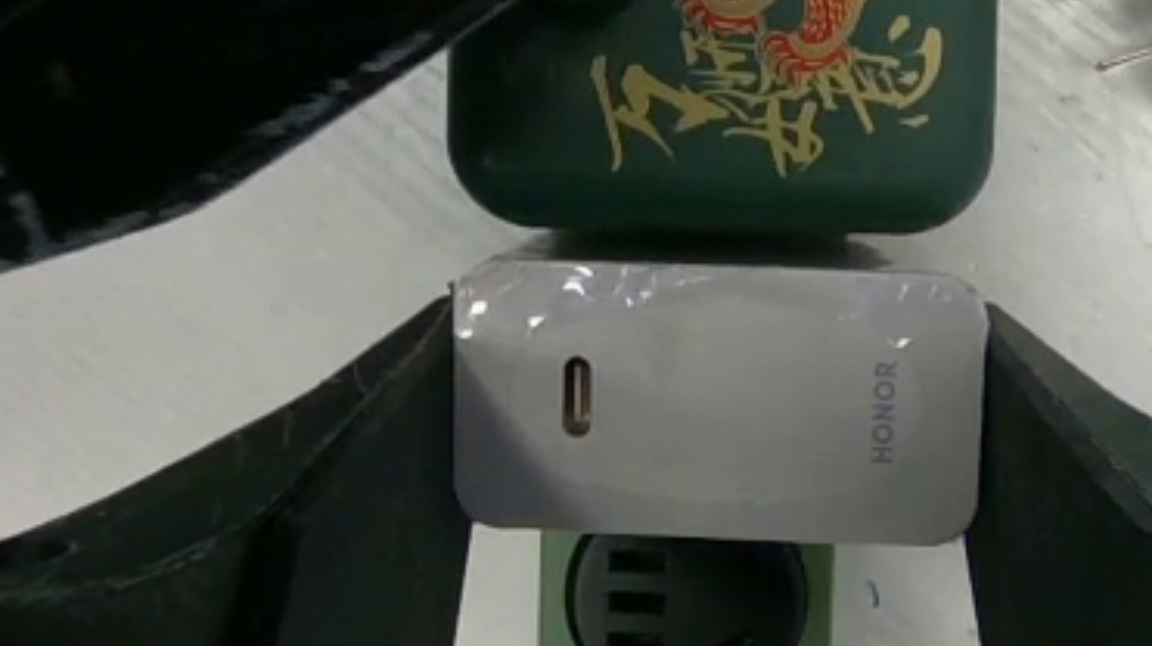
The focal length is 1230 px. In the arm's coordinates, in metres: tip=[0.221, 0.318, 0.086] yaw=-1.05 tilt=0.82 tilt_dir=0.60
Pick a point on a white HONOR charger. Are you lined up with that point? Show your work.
White HONOR charger: at (721, 408)
Going straight down, the gripper lands at: (718, 330)
Gap right in the picture ≈ 0.002 m
Gap up in the picture ≈ -0.004 m
Picture right, in the arm's axes = (cos(yaw), sin(yaw)) = (cos(-1.05), sin(-1.05)) = (0.498, -0.867)
Picture up, in the arm's axes = (-sin(yaw), cos(yaw)) = (0.867, 0.498)
Move = gap right · picture right + gap up · picture up = 0.002 · (0.498, -0.867) + (-0.004) · (0.867, 0.498) = (-0.002, -0.004) m
New position = tip + move = (0.221, 0.318) + (-0.002, -0.004) = (0.219, 0.314) m
Length of the move = √((-0.002)² + (-0.004)²) = 0.004 m
Lined up (within 0.02 m)? 0.004 < 0.02, so yes
